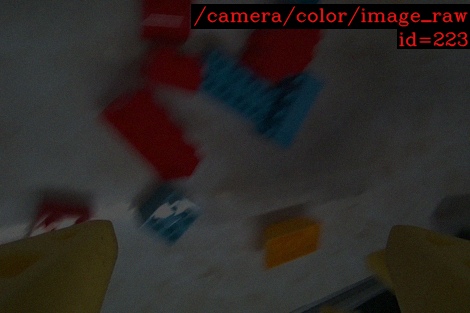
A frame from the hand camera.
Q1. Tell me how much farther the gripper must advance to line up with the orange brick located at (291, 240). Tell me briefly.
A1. Around 14.6 cm forward.

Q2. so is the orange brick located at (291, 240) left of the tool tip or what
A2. No.

